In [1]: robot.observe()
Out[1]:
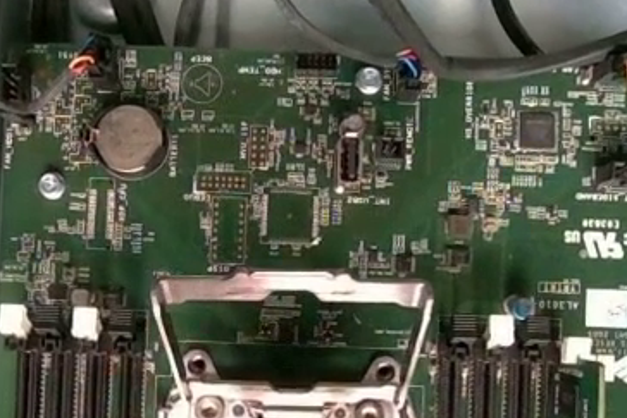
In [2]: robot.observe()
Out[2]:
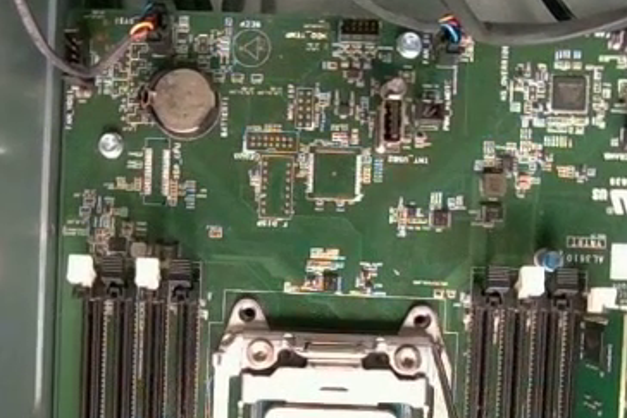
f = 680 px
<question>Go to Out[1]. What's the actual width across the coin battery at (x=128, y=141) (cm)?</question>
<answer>About 2.3 cm</answer>
